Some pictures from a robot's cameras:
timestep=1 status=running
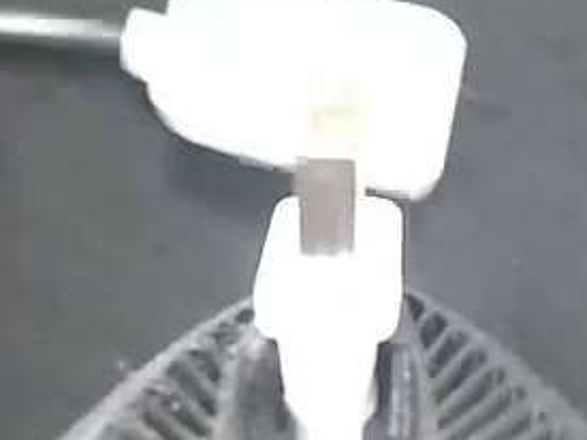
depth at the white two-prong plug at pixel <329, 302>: 11.9 cm
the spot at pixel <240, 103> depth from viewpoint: 16.7 cm
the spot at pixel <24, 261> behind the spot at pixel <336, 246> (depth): 6.2 cm
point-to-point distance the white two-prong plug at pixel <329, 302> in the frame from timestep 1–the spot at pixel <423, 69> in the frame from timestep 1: 6.1 cm
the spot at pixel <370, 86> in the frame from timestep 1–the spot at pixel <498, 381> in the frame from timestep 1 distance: 7.2 cm
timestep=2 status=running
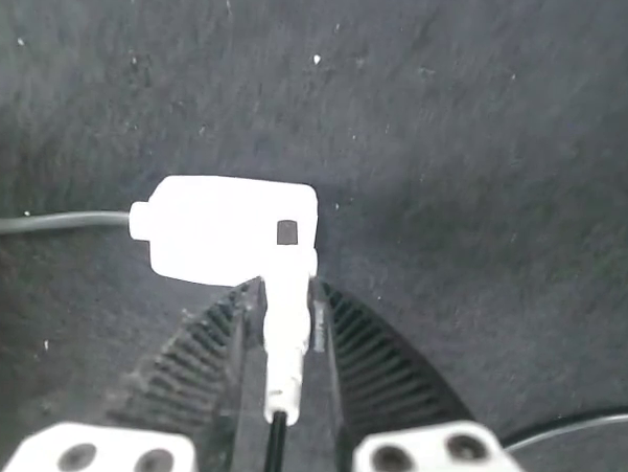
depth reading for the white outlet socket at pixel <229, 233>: 14.1 cm
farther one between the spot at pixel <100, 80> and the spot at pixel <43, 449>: the spot at pixel <100, 80>
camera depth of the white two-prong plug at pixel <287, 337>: 12.3 cm
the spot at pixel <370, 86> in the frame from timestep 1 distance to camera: 16.6 cm
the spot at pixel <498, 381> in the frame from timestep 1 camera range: 10.8 cm
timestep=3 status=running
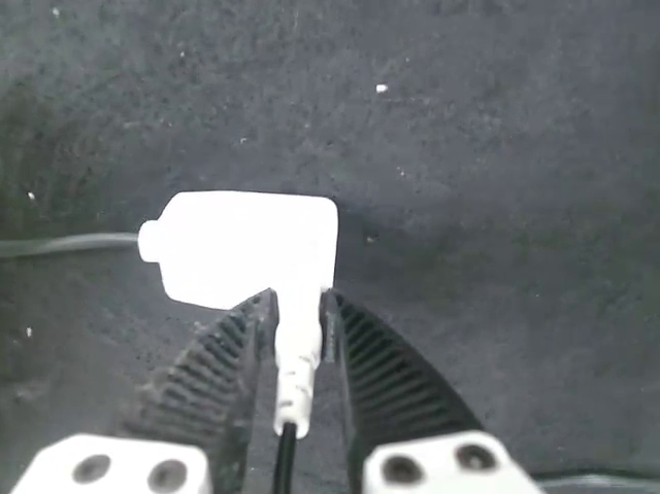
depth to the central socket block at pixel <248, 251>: 13.5 cm
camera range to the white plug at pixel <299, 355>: 12.0 cm
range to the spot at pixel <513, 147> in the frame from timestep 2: 13.7 cm
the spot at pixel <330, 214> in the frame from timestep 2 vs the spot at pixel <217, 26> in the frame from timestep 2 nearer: the spot at pixel <217, 26> in the frame from timestep 2
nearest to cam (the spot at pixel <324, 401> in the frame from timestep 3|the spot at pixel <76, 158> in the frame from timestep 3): the spot at pixel <76, 158> in the frame from timestep 3
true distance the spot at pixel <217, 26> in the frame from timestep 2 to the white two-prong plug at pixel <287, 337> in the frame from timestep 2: 8.3 cm
